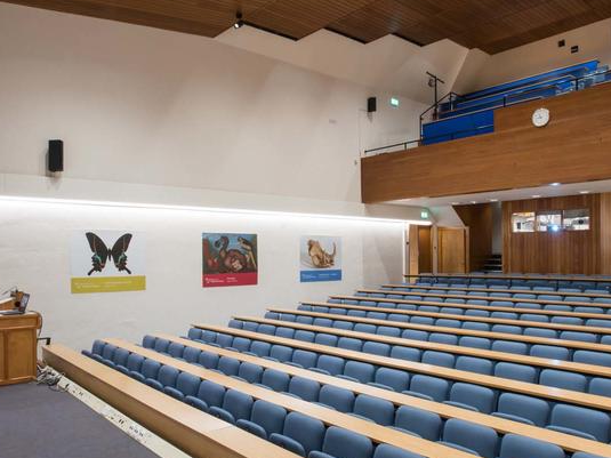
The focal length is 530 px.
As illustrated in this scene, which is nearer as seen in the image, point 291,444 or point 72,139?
point 291,444

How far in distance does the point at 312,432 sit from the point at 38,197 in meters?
6.21

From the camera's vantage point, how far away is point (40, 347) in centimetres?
774

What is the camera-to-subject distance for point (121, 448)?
358 centimetres

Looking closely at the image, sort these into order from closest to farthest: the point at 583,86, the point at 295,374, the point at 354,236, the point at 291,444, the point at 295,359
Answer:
the point at 291,444 < the point at 295,374 < the point at 295,359 < the point at 583,86 < the point at 354,236

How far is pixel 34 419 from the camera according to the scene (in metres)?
4.24

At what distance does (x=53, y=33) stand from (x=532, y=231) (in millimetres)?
13632

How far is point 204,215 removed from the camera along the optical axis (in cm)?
997

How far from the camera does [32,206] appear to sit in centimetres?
790

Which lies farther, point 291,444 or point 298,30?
point 298,30

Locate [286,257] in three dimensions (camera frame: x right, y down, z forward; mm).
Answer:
(-434, 627, 11377)

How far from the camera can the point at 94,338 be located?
8.35 m

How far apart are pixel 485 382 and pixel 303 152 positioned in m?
8.05

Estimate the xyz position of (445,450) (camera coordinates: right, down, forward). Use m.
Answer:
(0.80, 1.27, 3.01)

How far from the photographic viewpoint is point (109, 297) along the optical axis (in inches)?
338

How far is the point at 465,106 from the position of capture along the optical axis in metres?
14.2

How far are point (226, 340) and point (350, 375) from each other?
226 centimetres

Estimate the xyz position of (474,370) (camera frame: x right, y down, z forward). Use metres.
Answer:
(1.58, 1.34, 5.00)

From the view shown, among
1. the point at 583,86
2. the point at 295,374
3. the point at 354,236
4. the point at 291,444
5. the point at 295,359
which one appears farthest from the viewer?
the point at 354,236

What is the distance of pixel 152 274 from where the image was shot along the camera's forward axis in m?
9.16

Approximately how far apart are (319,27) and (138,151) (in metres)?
4.21

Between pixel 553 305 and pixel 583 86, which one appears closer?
pixel 553 305

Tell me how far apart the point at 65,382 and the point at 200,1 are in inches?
240
